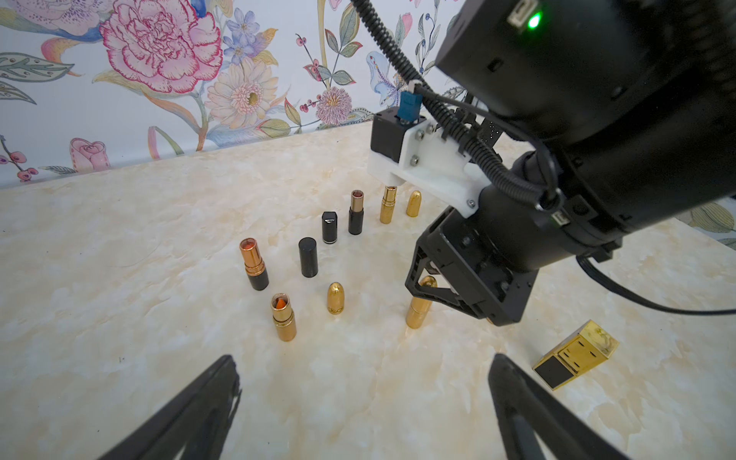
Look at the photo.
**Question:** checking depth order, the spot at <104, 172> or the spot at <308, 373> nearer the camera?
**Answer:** the spot at <308, 373>

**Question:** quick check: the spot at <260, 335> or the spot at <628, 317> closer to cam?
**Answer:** the spot at <260, 335>

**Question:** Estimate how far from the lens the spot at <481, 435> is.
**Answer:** about 22.1 centimeters

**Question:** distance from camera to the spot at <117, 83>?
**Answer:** about 40.1 centimeters

